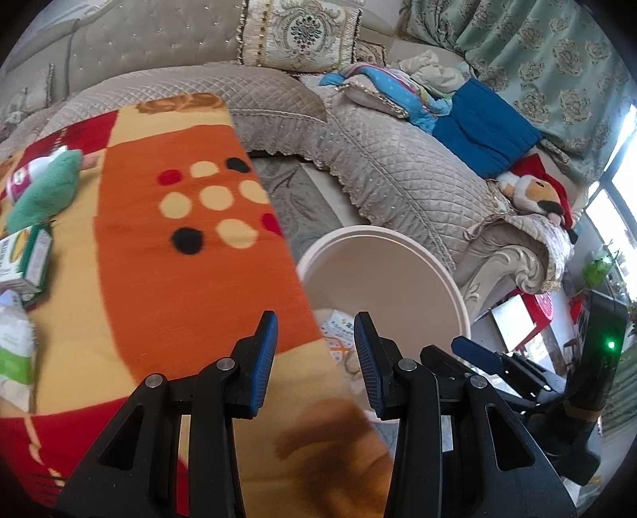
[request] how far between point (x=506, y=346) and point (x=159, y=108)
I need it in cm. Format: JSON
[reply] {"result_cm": 111.2}
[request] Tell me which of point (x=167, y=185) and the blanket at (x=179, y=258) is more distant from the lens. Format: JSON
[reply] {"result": "point (x=167, y=185)"}
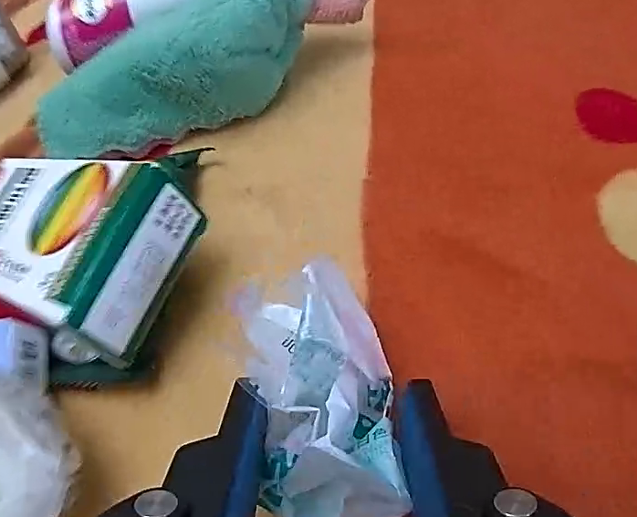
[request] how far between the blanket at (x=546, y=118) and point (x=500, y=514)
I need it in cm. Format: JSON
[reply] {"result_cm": 14.8}
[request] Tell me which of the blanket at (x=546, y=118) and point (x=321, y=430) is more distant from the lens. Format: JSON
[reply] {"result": "blanket at (x=546, y=118)"}
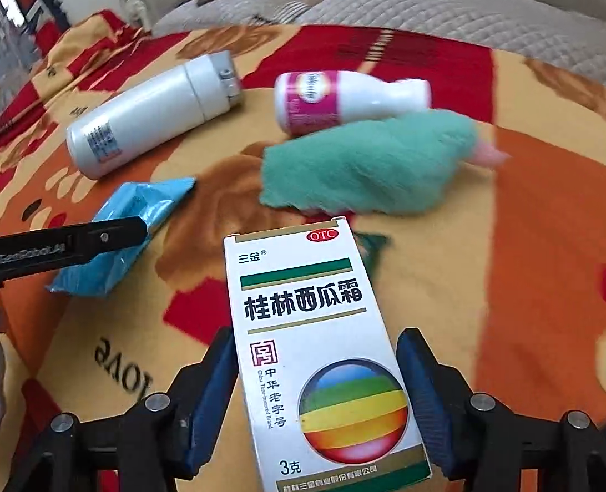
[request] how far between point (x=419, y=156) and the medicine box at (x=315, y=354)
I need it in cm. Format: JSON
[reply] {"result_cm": 11.4}
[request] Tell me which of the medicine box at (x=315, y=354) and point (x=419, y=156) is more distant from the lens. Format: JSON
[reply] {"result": "point (x=419, y=156)"}
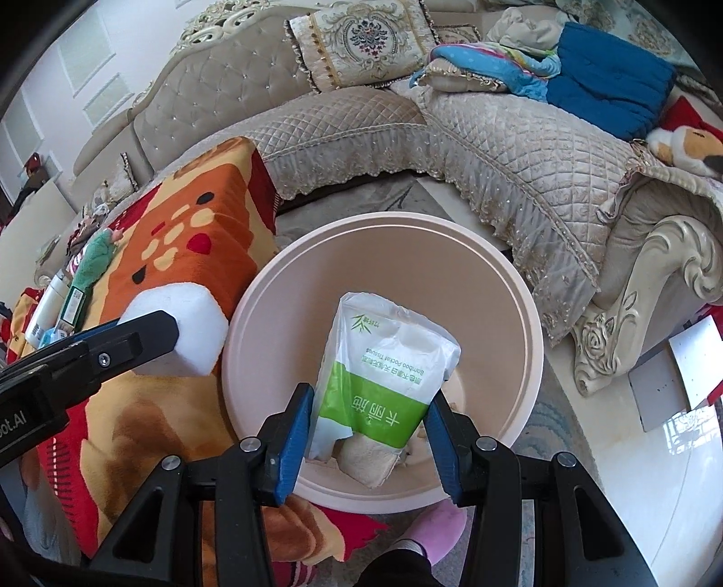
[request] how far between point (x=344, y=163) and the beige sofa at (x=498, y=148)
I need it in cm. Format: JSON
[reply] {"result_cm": 62.0}
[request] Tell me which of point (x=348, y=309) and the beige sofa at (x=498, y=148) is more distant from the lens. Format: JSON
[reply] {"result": "beige sofa at (x=498, y=148)"}
